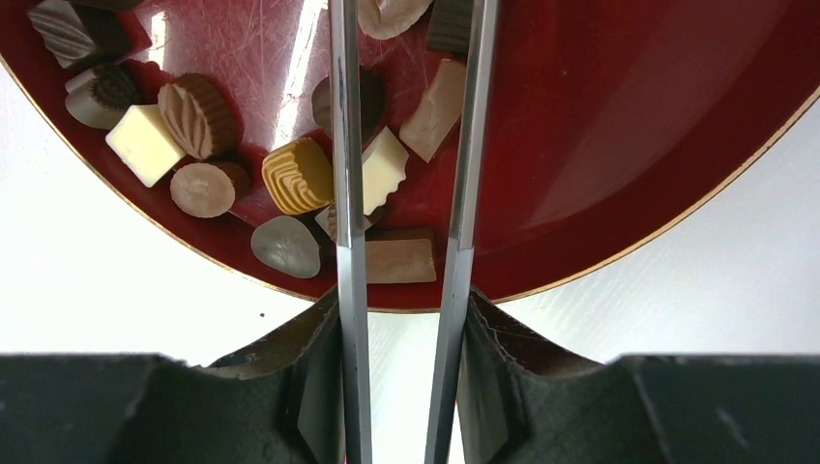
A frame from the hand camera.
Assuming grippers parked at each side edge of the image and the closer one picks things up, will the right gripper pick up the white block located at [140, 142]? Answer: no
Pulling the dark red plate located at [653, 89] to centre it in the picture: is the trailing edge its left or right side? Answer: right
